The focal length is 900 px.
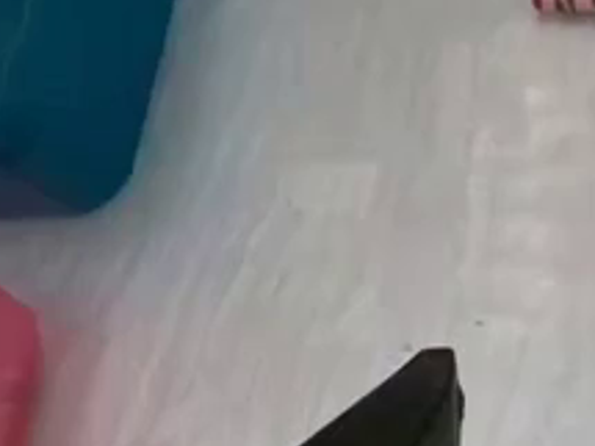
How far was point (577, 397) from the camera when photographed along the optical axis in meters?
0.240

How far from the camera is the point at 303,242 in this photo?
0.972 feet

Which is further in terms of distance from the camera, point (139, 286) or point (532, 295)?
point (139, 286)

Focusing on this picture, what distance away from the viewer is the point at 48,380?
0.310 meters

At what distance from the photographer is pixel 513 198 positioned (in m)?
0.272

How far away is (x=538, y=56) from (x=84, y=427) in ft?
0.611

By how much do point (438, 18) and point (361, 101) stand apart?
0.131 ft

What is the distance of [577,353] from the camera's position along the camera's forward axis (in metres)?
0.244

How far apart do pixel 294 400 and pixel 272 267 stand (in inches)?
1.78

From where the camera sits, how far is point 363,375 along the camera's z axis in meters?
0.269

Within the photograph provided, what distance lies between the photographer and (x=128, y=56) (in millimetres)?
331

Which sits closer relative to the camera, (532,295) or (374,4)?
(532,295)

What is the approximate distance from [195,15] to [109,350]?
130 mm

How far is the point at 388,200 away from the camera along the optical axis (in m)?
0.289

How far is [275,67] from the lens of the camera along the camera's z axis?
330 mm

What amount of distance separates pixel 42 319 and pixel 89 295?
0.017 meters

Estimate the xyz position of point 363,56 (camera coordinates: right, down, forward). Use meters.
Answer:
(0.024, -0.058, 0.316)

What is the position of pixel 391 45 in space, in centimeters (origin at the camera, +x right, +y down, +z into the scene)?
(3.3, -6.2, 31.3)

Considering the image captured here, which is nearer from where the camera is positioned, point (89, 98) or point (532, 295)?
point (532, 295)

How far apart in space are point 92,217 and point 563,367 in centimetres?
17.3

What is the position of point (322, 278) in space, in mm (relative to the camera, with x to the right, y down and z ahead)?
(9, 17, 288)
